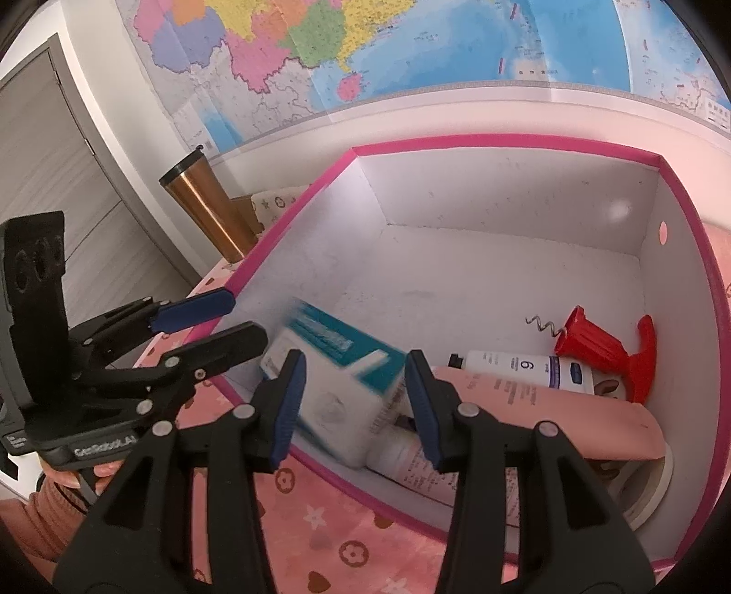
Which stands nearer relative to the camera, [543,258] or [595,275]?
[595,275]

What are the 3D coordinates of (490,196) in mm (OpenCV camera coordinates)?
(122, -81, 222)

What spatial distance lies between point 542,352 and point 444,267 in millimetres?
121

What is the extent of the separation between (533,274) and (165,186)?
0.475 meters

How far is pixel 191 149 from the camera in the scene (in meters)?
0.522

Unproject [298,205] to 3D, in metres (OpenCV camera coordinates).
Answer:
(-0.047, -0.067, 0.222)

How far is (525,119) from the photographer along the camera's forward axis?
17.6 centimetres

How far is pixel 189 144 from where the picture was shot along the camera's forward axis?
1.668 feet

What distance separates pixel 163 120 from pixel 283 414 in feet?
2.591

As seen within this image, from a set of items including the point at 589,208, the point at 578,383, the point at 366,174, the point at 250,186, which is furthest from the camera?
the point at 250,186

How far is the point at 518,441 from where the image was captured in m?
0.062

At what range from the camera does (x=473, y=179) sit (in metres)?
0.218

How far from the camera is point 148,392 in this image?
86 millimetres

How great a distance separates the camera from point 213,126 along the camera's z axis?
416 millimetres

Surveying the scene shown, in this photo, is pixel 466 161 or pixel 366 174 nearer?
pixel 466 161

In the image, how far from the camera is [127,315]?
143 mm

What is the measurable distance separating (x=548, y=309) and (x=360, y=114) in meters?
0.266

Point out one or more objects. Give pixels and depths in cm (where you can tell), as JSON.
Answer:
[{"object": "white lotion bottle", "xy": [521, 368], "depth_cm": 14.9}, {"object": "pink tube", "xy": [539, 414], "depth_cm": 10.4}, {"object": "red corkscrew", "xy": [599, 350]}, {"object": "carton", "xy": [334, 393]}]
